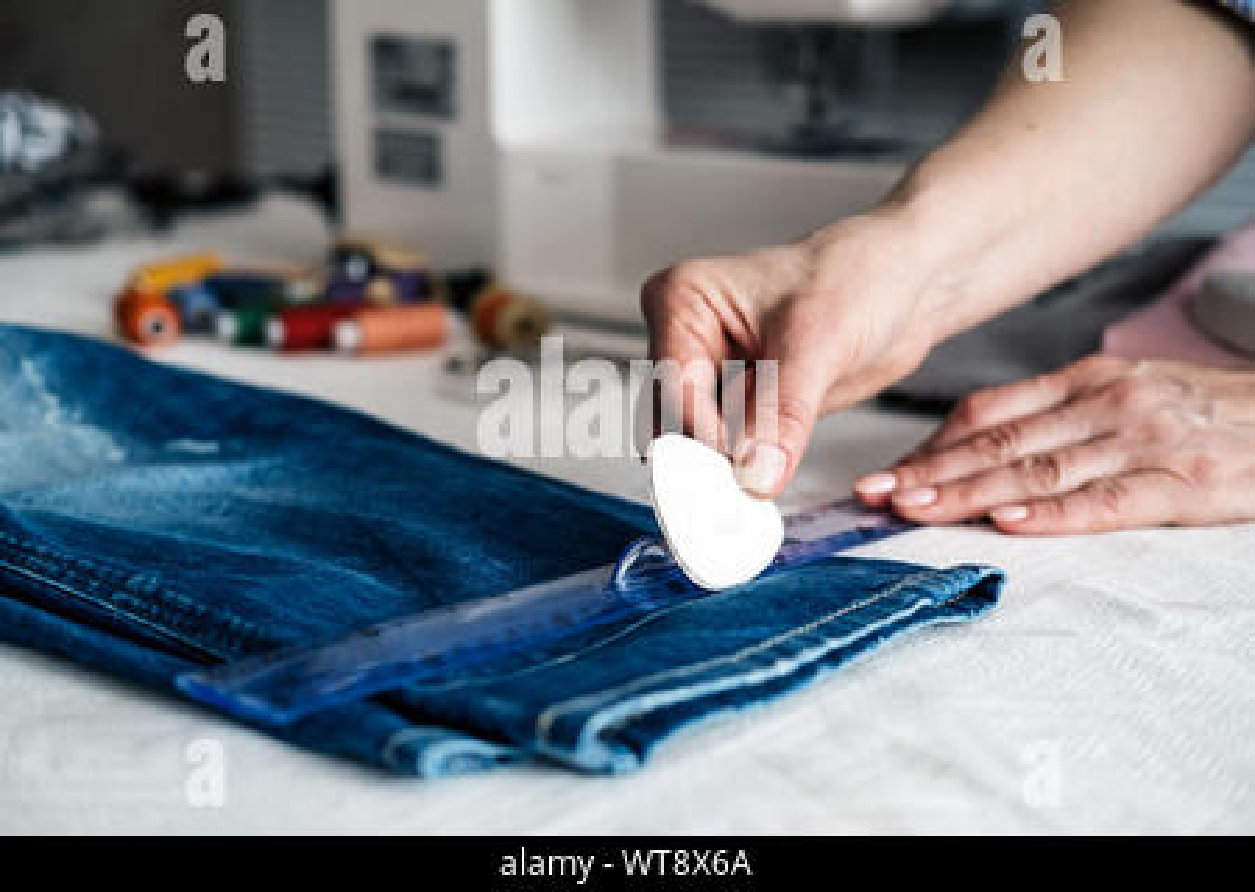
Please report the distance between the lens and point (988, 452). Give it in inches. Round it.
~37 inches
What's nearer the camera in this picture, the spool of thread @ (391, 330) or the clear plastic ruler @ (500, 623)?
the clear plastic ruler
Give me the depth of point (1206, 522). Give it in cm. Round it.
~91 centimetres
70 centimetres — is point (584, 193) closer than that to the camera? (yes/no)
no
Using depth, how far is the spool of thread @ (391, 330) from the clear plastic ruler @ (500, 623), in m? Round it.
~0.47 metres
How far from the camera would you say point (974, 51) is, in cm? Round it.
~156 centimetres
